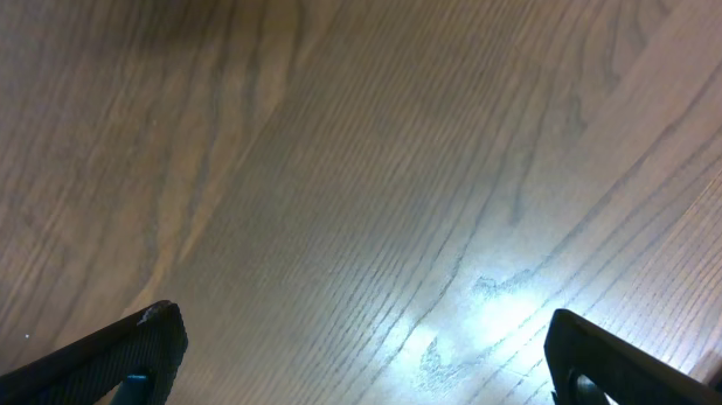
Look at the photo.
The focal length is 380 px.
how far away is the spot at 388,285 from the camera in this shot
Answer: about 26.3 cm
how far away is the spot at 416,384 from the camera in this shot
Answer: about 27.7 cm
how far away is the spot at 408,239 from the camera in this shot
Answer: about 25.8 cm
